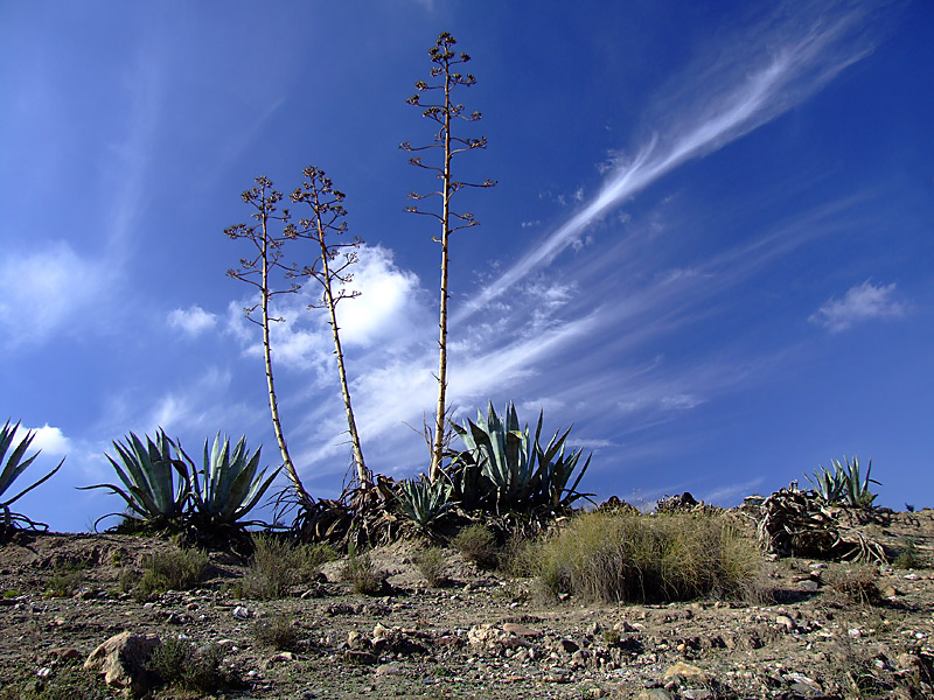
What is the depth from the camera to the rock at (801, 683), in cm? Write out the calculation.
Edges: (784, 675), (822, 695)
Actual size parallel to the image plane ≈ 27.4 cm
Apparent size = √((822 − 784)² + (695 − 675)²) = 43 px
Focal length ≈ 660 px
Depth = focal length × actual size ÷ apparent size = 660 × 27.4 ÷ 43 = 420.6 cm
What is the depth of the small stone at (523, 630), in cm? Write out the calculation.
Edges: (502, 625), (540, 636)
Actual size parallel to the image plane ≈ 33.1 cm
Apparent size = √((540 − 502)² + (636 − 625)²) = 40 px
Depth = focal length × actual size ÷ apparent size = 660 × 33.1 ÷ 40 = 546.1 cm
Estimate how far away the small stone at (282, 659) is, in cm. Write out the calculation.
Edges: (264, 665), (295, 656)
Actual size parallel to the image plane ≈ 22.7 cm
Apparent size = √((295 − 264)² + (665 − 656)²) = 32 px
Depth = focal length × actual size ÷ apparent size = 660 × 22.7 ÷ 32 = 468.2 cm
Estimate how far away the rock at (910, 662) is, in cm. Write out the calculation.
Edges: (897, 661), (921, 661)
Actual size parallel to the image plane ≈ 16.6 cm
Apparent size = 921 − 897 = 24 px
Depth = focal length × actual size ÷ apparent size = 660 × 16.6 ÷ 24 = 456.5 cm
